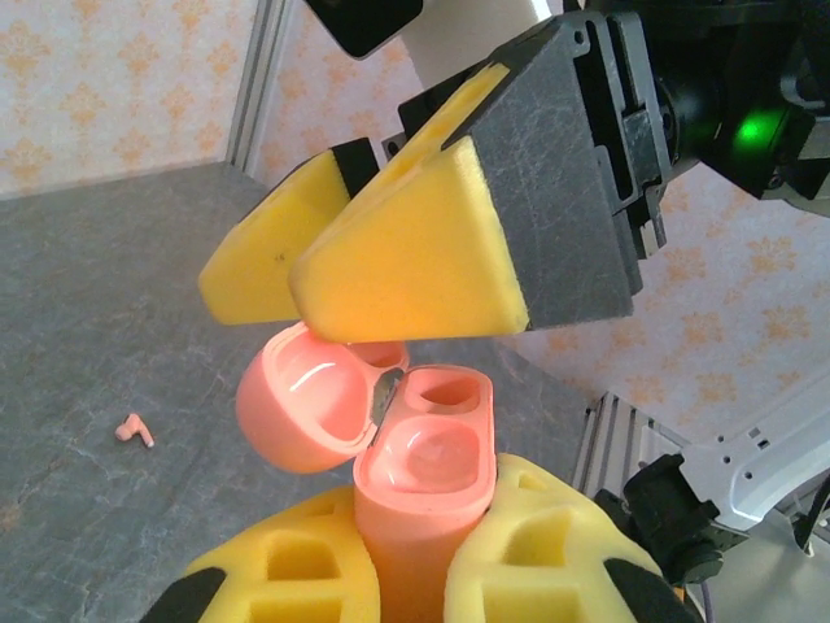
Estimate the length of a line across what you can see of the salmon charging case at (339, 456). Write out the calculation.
Actual span ≈ 3.8 cm
Edges: (236, 412), (481, 517)
Span in pixels = √((481 − 236)² + (517 − 412)²) = 267 px
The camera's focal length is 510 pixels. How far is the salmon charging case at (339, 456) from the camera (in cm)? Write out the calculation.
Distance from the camera = focal length × actual span / span in pixels = 510 × 3.8 / 267 = 7.3 cm
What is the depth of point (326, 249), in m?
0.09
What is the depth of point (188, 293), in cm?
57.7
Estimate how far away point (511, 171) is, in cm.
8.5
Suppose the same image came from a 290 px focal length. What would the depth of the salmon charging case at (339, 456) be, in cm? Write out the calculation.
Distance from the camera = focal length × actual span / span in pixels = 290 × 3.8 / 267 = 4.1 cm
